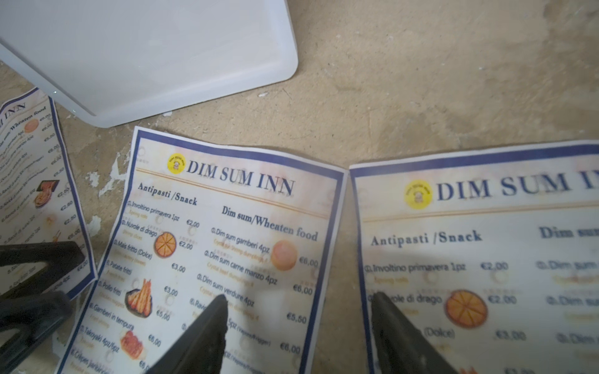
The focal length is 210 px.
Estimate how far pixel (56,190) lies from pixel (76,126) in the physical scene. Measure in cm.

about 5.2cm

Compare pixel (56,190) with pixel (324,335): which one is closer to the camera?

pixel (324,335)

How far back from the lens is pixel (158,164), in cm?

about 14.6cm

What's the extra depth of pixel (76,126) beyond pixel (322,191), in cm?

about 6.2cm

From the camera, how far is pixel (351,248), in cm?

about 10.7cm

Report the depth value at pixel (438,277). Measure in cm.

about 9.5cm

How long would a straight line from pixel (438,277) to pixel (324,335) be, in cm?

about 5.9cm

